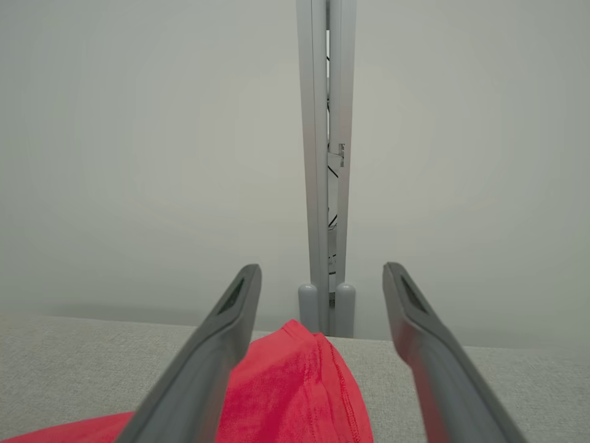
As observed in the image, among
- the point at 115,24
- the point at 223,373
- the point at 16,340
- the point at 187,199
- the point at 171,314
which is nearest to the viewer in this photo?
the point at 223,373

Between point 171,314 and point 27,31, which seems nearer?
point 27,31

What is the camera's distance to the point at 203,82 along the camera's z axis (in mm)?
436

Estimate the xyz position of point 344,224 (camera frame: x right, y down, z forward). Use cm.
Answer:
(8.3, 0.6, 50.9)

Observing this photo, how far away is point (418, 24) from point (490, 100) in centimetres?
13.4

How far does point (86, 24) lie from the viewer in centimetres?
42.5

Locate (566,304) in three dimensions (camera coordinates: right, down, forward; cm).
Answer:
(46.9, 14.4, 48.6)

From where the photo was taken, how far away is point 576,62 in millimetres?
333

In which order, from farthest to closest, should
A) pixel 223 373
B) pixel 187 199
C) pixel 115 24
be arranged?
pixel 187 199, pixel 115 24, pixel 223 373

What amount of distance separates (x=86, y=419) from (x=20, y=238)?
1.954 feet

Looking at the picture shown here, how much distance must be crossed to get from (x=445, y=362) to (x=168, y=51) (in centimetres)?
49.1

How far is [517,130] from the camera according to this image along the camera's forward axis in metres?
0.383

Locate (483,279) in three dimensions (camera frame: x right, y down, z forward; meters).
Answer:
(0.323, 0.099, 0.500)

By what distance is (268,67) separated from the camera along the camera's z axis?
0.410m

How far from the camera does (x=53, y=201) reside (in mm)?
591

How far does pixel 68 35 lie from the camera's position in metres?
0.437

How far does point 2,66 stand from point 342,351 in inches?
25.49

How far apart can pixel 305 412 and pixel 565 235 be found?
0.464m

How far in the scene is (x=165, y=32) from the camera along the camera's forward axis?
41.4 cm

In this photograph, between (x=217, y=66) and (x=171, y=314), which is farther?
(x=171, y=314)

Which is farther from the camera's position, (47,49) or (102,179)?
(102,179)

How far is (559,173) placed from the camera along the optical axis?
393mm

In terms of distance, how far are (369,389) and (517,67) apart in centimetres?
40.9
